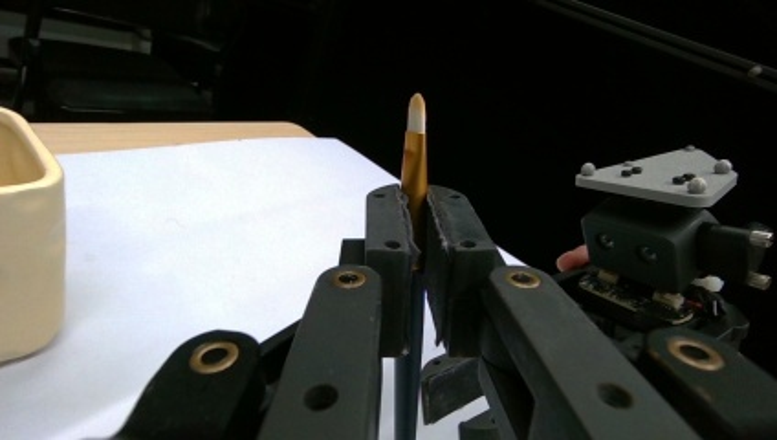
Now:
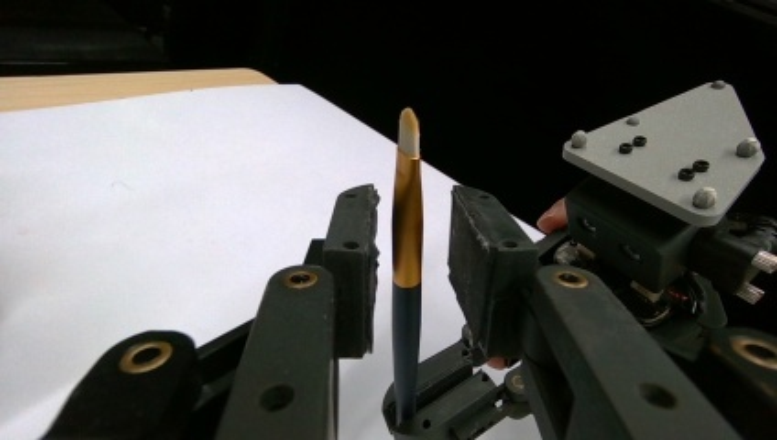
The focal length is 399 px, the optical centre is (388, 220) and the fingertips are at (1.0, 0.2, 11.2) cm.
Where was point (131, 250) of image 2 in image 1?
[179, 281]
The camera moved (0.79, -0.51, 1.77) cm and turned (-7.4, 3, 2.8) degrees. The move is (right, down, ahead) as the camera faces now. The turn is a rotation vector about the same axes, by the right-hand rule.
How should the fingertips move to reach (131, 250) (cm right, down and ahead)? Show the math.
Same point in image 1: (179, 281)
Lens distortion: small
Corrected for the turn = (179, 281) rotated by (7.4, -3, -2.8) degrees = (157, 241)
Shift in x = 157 - 131 = 26 px
Pixels from centre = 157 - 388 = -231 px
Depth = (focal length · move right - pixels from centre · move ahead) / shift = (399 · 0.79 - (-231) · 1.77) / 26 = (315.21 - (-408.87)) / 26 = 724.08 / 26 = 27.8 cm
Right of the camera ≈ -18.1 cm
Down from the camera ≈ 2.1 cm
From the fingertips = (right, down, depth) - fingertips = (-18.1, 2.1, 27.8) - (1.0, 0.2, 11.2) = (-19.1, 1.9, 16.6) cm
Between the fingers? no
